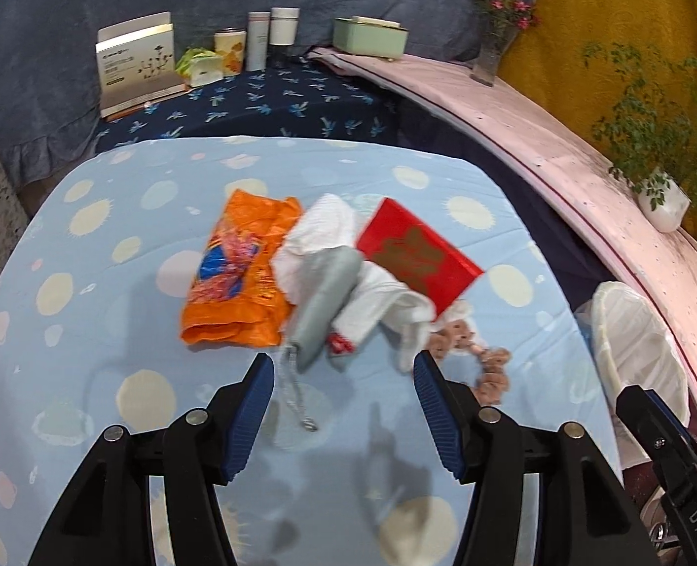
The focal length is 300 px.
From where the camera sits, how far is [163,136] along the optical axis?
0.405 m

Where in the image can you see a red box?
(418, 258)

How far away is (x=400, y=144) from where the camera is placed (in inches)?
30.96

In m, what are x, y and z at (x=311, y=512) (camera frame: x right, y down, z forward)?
(-0.020, 0.134, 0.140)

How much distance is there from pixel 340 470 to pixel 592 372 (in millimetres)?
260

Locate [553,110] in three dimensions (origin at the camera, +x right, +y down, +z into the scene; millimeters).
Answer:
(780, -645, 809)

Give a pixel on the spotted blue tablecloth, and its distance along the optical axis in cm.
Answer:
(94, 332), 17.6 cm

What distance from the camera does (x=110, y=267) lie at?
0.701 feet

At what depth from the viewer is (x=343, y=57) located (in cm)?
66.7

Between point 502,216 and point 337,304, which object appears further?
point 502,216

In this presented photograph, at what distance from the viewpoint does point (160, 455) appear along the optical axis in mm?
61

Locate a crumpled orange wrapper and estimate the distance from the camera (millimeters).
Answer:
(238, 278), 216 millimeters

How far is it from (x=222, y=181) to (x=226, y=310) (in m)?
0.180

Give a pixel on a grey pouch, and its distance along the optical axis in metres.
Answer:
(329, 298), 0.177 metres

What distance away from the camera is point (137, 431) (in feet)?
0.474

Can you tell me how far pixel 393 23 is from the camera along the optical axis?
2.029ft

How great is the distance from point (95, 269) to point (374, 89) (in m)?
0.729

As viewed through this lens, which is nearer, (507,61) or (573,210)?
(573,210)

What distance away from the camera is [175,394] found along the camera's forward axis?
16.7cm

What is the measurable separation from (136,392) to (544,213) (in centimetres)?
68.0

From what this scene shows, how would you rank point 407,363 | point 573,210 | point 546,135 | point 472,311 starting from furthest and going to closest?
point 546,135
point 573,210
point 472,311
point 407,363
